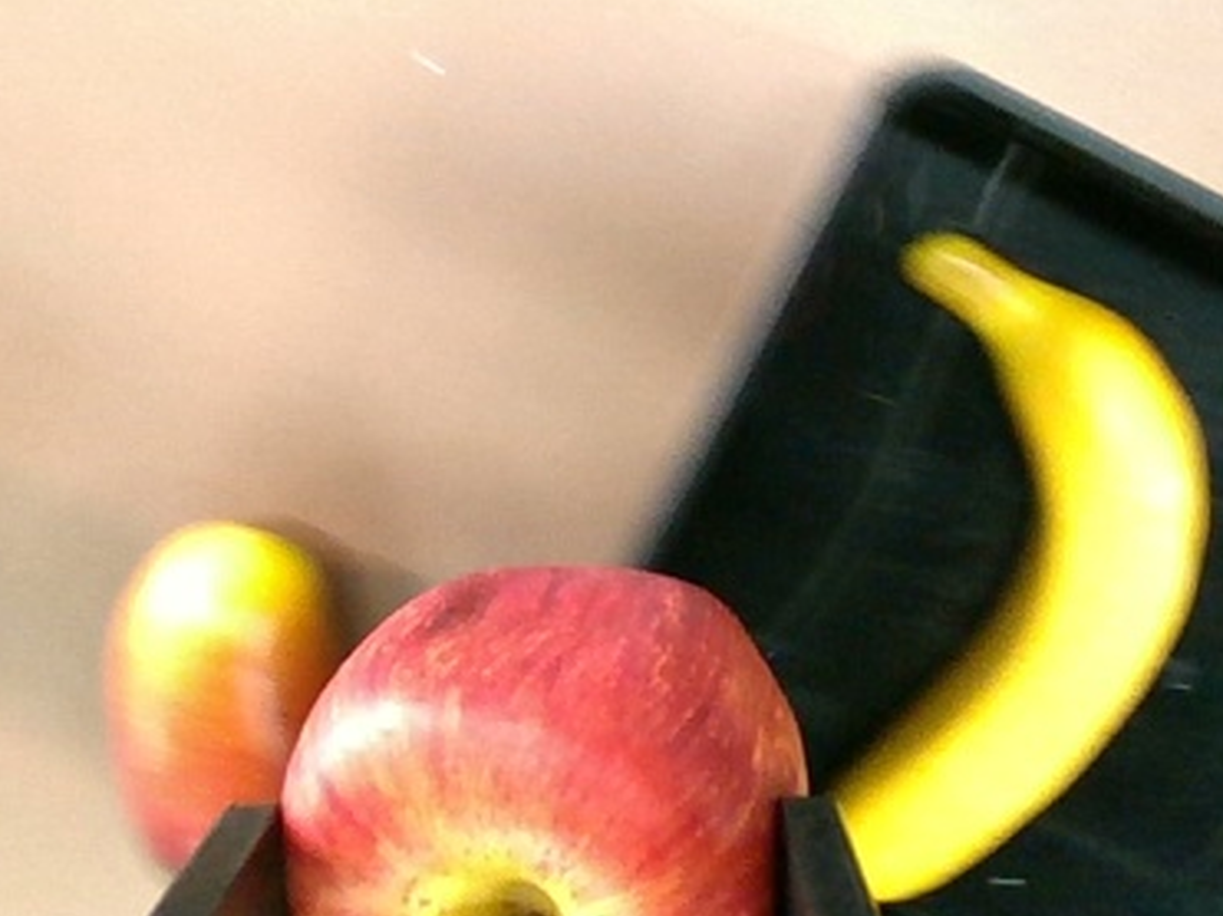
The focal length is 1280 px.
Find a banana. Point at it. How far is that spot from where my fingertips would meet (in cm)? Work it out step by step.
Where the fingertips would meet: at (533, 859), depth ≈ 16.4 cm
Banana: at (1016, 716), depth ≈ 32.6 cm
Forward = object depth - fingertip depth = 32.6 - 16.4 = 16.2 cm
Right of the fingertips ≈ 11.4 cm
Down from the fingertips ≈ 2.5 cm
Straight-line distance = sqrt(forward^2 + right^2 + down^2) = sqrt(16.2^2 + 11.4^2 + 2.5^2) = 20.0 cm
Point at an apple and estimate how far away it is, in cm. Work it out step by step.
Location: (532, 789)
Edges: (288, 858), (773, 858)
Apparent size = 773 - 288 = 485 px
Physical size ≈ 5.6 cm
Distance from the camera = focal length * physical size / apparent size = 1280 * 5.6 / 485 = 14.8 cm
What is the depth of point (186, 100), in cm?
34.8
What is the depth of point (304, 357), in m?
0.366
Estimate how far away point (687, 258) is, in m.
0.342
